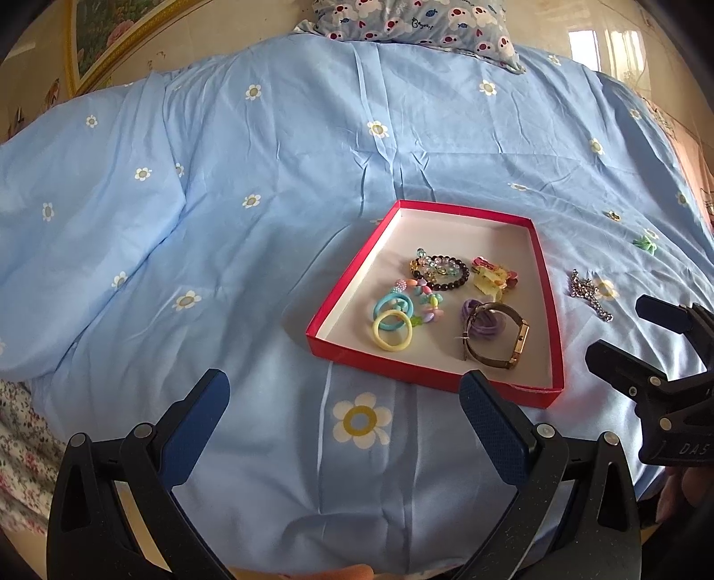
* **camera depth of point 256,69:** 496 millimeters
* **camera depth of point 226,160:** 603 millimeters
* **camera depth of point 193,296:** 374 millimeters
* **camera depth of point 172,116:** 570 millimeters
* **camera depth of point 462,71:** 461 millimeters
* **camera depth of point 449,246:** 340 millimeters
